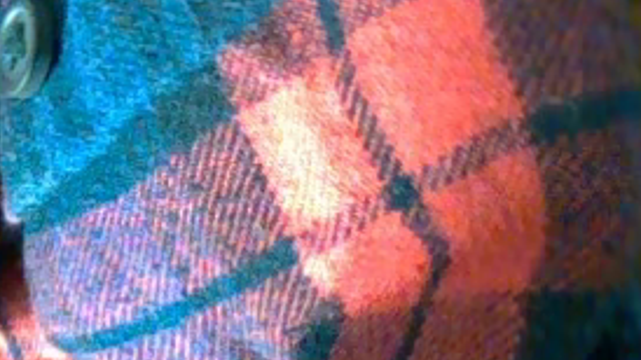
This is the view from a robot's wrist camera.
The camera's distance to the surface at column 66, row 316 comes out to nine centimetres.
In this image, the depth of the surface at column 150, row 337 is roughly nine centimetres.
The camera is separated from the surface at column 632, row 153 by seven centimetres.
Looking through the camera, the surface at column 574, row 246 is about seven centimetres away.
The surface at column 483, row 87 sits seven centimetres from the camera.
The range from the camera to the surface at column 211, row 274 is eight centimetres.
Relative to the camera, the surface at column 553, row 199 sits at a depth of seven centimetres.
